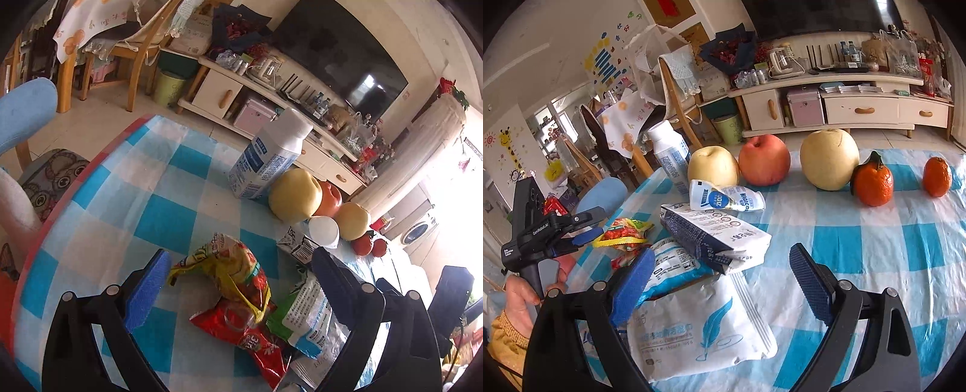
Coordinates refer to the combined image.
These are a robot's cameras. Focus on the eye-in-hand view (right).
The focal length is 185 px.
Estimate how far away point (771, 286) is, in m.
0.16
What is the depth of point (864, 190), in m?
0.16
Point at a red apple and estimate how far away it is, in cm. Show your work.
Location: (764, 160)
Edges: (739, 167), (790, 154)
Size in pixels = √((790 − 739)² + (167 − 154)²) = 53 px
Physical size ≈ 7.3 cm
Depth = focal length × physical size / size in pixels = 185 × 7.3 / 53 = 25.5 cm
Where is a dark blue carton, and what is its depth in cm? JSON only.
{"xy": [716, 238], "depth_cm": 15.2}
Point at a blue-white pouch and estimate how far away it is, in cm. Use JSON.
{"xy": [673, 268], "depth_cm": 16.9}
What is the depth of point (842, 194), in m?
0.20
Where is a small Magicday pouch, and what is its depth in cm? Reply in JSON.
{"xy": [724, 197], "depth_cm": 20.4}
